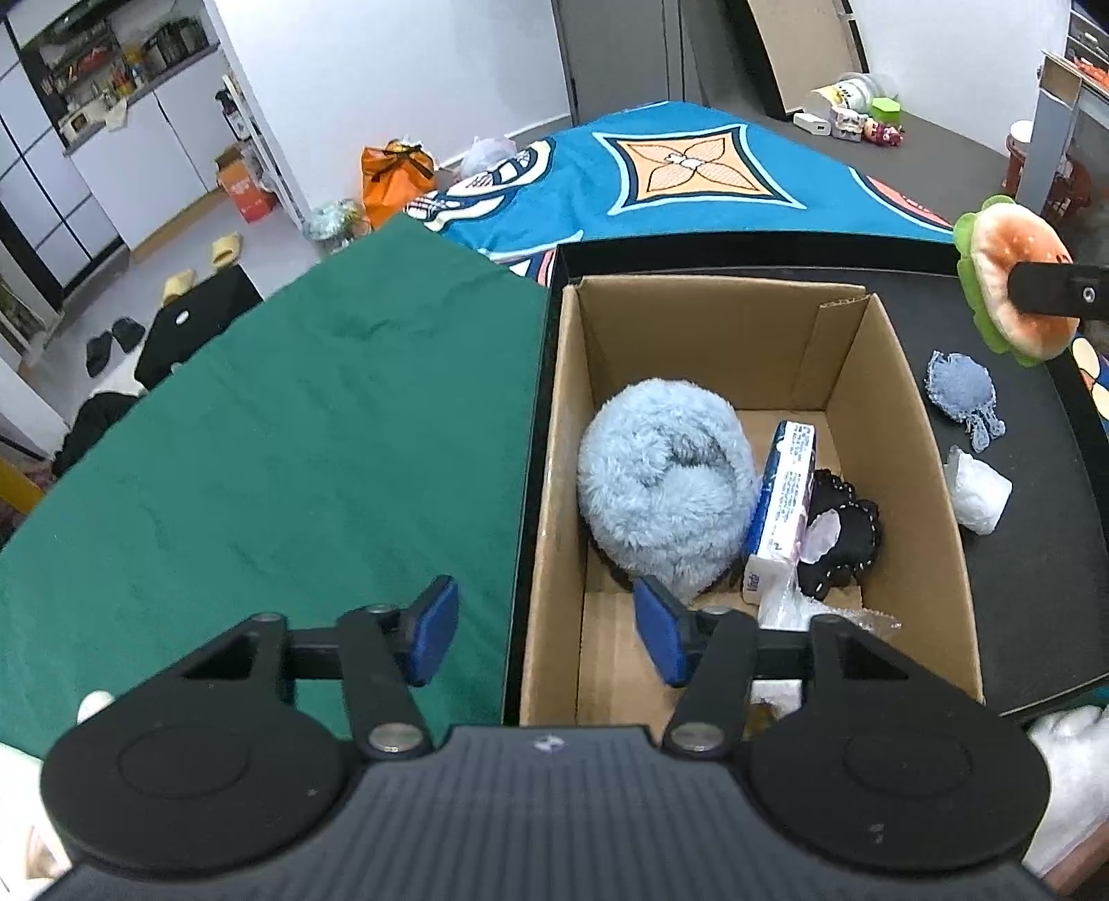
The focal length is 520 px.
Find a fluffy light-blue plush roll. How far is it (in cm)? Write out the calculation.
Pixel: (667, 486)
Edges: (623, 568), (711, 393)
Span in the image = sqrt((711 - 623)^2 + (568 - 393)^2) = 196 px
Real span: about 8.2 cm
Depth = focal length * real span / span in the image = 520 * 8.2 / 196 = 21.8 cm
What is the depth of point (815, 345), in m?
0.24
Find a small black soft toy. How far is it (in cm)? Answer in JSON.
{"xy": [852, 555], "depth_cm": 20.1}
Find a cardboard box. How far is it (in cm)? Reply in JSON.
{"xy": [251, 198], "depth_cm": 153.4}
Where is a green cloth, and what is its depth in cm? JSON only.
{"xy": [337, 455], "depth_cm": 34.6}
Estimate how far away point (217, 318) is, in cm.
89.2
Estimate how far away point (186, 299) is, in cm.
97.0
